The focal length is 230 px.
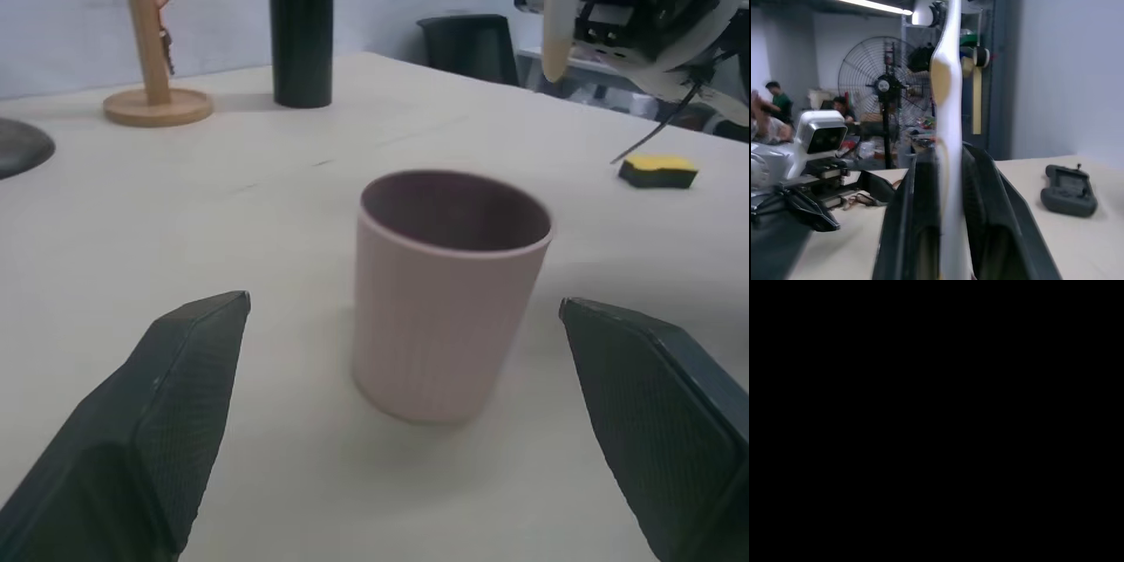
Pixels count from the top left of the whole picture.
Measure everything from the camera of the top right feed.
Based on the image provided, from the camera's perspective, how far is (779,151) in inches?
11.64

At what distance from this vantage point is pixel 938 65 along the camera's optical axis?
88 millimetres

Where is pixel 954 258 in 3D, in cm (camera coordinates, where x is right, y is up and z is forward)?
(0.7, -4.0, 7.6)

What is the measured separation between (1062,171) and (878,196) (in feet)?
1.513

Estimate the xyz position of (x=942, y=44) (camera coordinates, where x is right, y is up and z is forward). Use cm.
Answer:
(0.3, 3.8, 9.3)

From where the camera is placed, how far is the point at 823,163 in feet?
0.930

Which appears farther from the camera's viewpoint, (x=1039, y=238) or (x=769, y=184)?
(x=769, y=184)

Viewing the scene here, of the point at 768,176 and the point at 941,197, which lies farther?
the point at 768,176

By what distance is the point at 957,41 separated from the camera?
3.91 inches

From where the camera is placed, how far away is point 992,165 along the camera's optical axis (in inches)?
2.88

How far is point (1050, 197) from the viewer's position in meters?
0.439

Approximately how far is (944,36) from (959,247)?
0.081 metres

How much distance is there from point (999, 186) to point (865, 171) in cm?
27.4

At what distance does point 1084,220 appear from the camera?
1.362 feet

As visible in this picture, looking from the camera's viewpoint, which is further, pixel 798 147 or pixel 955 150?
pixel 798 147

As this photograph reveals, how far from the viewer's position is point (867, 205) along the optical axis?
46.1cm

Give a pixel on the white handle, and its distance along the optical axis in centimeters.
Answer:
(947, 134), 8.3 centimeters

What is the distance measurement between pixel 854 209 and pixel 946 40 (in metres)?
0.428
